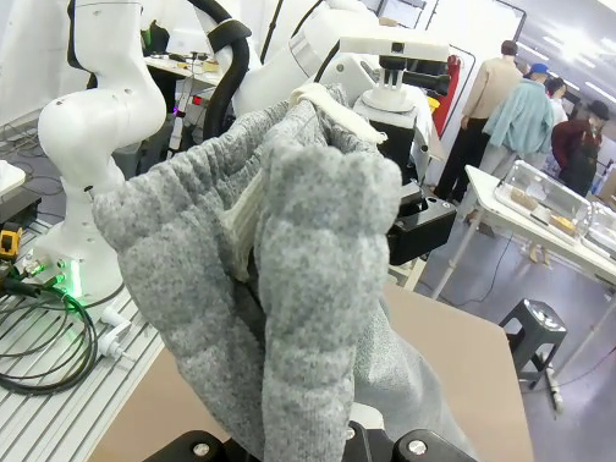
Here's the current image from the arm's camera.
<question>If I'm looking through this camera, how far away is the spot at (53, 62)?</question>
<answer>Roughly 3.06 m.</answer>
<question>what depth is the spot at (414, 318) at</question>
<answer>Roughly 0.82 m.</answer>
<question>what depth is the spot at (491, 275) at</question>
<answer>Roughly 3.26 m.</answer>
<question>I need to know: is the spot at (485, 237) over 1.7 m from the camera?</question>
<answer>Yep.</answer>
